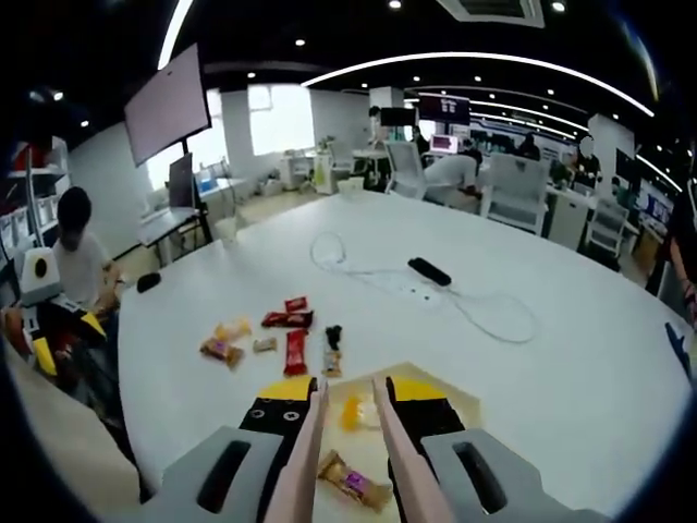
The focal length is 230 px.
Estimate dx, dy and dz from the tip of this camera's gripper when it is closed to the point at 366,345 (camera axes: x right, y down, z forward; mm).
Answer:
(11, 63, 218)

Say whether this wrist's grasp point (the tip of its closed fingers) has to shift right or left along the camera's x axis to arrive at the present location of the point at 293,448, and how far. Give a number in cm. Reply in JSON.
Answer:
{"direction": "left", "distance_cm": 2.8}

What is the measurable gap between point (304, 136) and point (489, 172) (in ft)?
15.839

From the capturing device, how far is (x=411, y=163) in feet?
5.249

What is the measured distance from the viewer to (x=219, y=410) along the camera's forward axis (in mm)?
243

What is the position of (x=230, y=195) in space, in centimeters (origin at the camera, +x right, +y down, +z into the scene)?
(-125.9, -77.2, 207.1)

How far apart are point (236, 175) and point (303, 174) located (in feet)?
4.779

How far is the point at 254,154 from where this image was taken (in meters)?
4.255

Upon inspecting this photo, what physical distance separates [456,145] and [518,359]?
269.5 centimetres

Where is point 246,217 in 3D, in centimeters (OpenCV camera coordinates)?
(-172.2, -86.2, 344.2)

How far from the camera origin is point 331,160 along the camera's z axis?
140.61 inches

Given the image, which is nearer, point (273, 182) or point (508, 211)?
point (508, 211)

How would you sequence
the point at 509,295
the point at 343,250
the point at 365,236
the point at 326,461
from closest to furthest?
1. the point at 326,461
2. the point at 509,295
3. the point at 343,250
4. the point at 365,236

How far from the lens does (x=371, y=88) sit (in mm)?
4972

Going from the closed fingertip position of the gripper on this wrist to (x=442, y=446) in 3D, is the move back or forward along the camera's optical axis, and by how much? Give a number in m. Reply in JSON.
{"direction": "back", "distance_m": 0.077}

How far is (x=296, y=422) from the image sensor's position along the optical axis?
6.3 centimetres

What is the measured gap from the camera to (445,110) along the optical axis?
2015 mm

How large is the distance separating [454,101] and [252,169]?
414.4 centimetres

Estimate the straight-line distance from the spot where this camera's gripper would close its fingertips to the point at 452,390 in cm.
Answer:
18.3

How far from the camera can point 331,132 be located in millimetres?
5267

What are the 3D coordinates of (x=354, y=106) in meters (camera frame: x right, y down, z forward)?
(0.074, -4.655, 5.372)

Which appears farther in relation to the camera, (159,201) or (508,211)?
(159,201)

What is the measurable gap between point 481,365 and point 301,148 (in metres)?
5.735

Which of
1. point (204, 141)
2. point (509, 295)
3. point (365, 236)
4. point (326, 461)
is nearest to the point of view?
point (326, 461)

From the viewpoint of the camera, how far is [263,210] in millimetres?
3645

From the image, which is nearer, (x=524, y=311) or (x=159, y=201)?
(x=524, y=311)
